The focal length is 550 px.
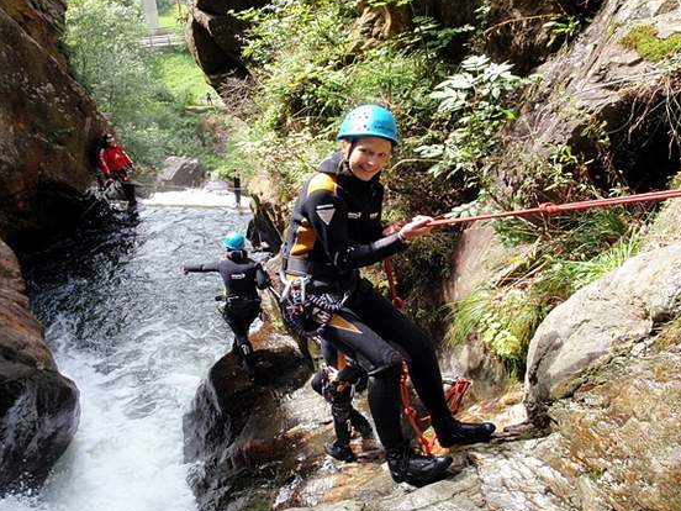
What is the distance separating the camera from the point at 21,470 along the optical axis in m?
6.46

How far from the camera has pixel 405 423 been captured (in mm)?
4671

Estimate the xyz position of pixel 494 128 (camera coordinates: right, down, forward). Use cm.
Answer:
(146, -120, 526)

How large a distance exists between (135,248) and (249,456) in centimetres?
979

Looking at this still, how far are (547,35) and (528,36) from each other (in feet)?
0.64

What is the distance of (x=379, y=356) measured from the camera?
324 cm

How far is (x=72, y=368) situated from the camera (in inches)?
374

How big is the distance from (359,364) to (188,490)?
4009 millimetres

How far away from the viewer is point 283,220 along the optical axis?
333 inches

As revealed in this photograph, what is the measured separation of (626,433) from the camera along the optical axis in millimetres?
2551

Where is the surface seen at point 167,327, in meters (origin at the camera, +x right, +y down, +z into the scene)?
(-3.35, 1.39, 10.53)

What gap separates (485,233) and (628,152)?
1.34 m

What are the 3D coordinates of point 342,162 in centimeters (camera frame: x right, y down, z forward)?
(1, -54, 322)

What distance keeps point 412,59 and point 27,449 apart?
647cm

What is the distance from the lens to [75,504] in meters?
6.54

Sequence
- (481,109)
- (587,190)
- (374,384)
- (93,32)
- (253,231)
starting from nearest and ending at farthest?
(374,384)
(587,190)
(481,109)
(253,231)
(93,32)

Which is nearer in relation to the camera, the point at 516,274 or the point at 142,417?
the point at 516,274

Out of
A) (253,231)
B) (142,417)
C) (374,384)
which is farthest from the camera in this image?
(253,231)

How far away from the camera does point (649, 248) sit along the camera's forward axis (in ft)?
11.2

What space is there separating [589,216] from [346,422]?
249 cm

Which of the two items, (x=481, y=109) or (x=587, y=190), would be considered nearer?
(x=587, y=190)

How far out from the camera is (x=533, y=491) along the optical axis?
2.83 metres

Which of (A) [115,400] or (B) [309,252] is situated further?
(A) [115,400]
